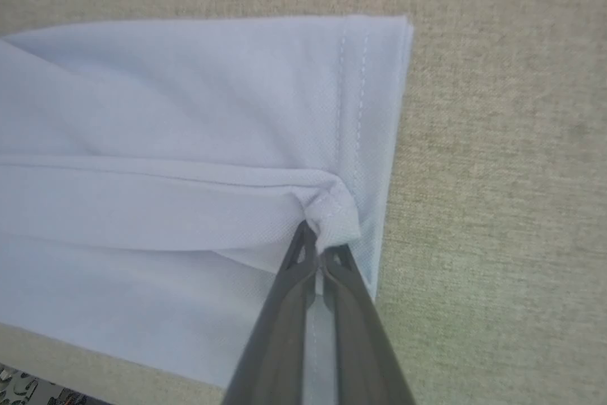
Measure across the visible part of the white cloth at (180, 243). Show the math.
Physical size ≈ 14.9 cm
Opposite edges: (180, 21), (180, 374)
Apparent size = 374 - 21 = 353 px
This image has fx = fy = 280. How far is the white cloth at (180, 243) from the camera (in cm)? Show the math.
Distance from the camera = focal length · physical size / apparent size = 280 · 14.9 / 353 = 11.8 cm
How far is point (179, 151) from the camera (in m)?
0.11
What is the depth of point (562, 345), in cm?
9.2
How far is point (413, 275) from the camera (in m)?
0.10
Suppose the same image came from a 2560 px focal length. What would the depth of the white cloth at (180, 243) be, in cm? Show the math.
Distance from the camera = focal length · physical size / apparent size = 2560 · 14.9 / 353 = 108.1 cm
